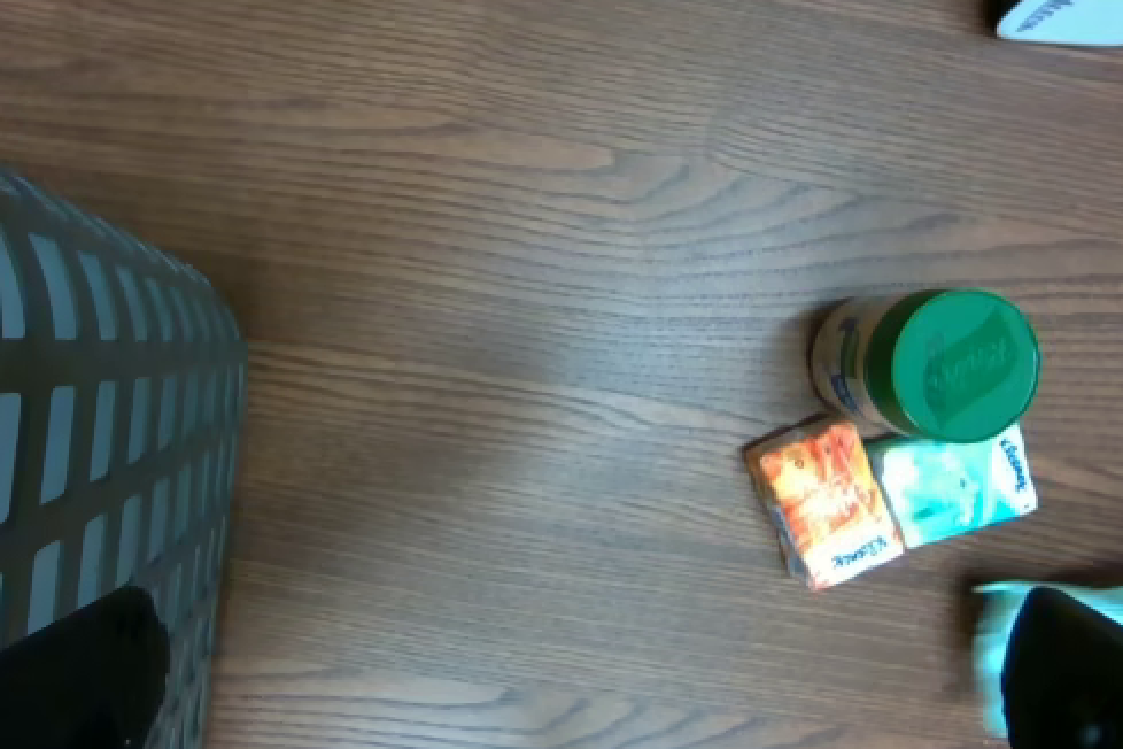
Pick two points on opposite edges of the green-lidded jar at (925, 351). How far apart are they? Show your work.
True span ≈ 5.9 cm
Edge pixels: (925, 292), (925, 435)
Span in the image = 435 − 292 = 143 px
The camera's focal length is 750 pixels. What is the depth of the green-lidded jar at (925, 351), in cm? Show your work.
Distance = focal length × true span ÷ span in the image = 750 × 5.9 ÷ 143 = 30.9 cm
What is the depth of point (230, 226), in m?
0.371
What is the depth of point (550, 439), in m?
0.386
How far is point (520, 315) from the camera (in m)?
0.382
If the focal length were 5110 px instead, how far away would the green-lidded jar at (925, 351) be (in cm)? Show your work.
Distance = focal length × true span ÷ span in the image = 5110 × 5.9 ÷ 143 = 210.8 cm
